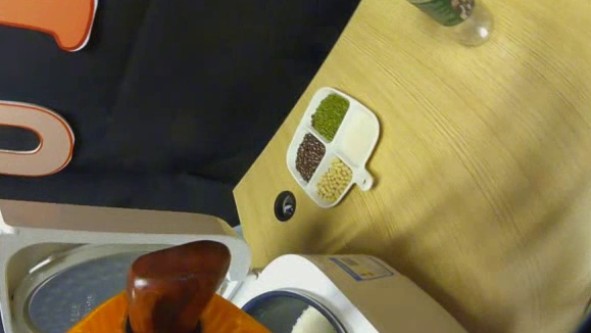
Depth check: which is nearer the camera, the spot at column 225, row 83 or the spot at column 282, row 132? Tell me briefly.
The spot at column 225, row 83 is closest.
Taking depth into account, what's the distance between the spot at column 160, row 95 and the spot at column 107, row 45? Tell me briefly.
Straight line: 5.2 inches.
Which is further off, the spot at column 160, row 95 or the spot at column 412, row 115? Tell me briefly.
The spot at column 160, row 95 is further away.
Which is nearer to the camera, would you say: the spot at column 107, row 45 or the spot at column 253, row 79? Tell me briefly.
That would be the spot at column 107, row 45.
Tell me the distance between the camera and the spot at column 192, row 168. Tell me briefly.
The depth is 25.8 inches.
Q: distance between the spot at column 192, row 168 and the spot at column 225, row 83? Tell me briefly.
9.3 inches or so.
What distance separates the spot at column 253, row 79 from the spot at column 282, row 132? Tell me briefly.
Around 5.5 inches.
